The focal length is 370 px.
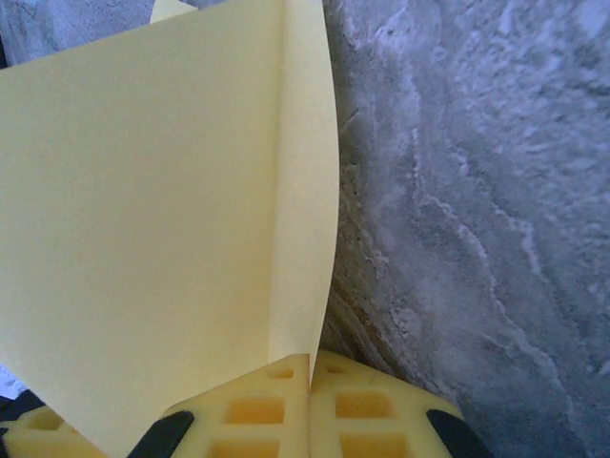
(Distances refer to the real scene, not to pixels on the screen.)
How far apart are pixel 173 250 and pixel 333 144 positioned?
4.6 cm

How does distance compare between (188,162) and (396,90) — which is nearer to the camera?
(396,90)

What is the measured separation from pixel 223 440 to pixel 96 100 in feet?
0.245

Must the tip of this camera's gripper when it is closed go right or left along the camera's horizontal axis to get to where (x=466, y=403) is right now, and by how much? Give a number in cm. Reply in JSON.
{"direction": "right", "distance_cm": 2.8}

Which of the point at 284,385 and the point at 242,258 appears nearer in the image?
the point at 284,385

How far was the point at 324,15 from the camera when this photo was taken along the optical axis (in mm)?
73

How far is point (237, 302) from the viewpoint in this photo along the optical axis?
0.098 metres

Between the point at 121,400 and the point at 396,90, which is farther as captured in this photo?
the point at 121,400

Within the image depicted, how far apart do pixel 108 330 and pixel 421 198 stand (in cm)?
7.9

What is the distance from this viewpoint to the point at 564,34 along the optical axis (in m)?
0.047

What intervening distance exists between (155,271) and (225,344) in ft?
0.090

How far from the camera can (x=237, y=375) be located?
0.104 m

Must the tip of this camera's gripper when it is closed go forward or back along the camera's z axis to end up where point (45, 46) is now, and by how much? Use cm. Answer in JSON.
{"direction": "forward", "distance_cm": 13.9}

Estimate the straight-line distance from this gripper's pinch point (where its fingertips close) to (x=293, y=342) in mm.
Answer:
8

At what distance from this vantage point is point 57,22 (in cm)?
20.3

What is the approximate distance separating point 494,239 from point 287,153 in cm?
4.8

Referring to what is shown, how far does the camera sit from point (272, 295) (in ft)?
0.324

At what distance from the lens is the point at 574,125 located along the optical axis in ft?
0.157

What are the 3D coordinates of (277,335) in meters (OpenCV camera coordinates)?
(-0.008, 0.028, 0.099)

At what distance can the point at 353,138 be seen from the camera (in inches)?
2.92

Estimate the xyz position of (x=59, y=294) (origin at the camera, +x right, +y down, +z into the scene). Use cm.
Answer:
(-5.7, 1.5, 8.5)

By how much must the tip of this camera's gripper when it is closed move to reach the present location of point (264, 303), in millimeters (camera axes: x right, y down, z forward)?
(-12, -15, 6)

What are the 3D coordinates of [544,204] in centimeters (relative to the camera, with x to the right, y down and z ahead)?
(3.4, -0.4, 5.2)

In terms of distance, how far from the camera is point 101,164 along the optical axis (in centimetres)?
8.2

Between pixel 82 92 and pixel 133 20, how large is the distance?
0.071m
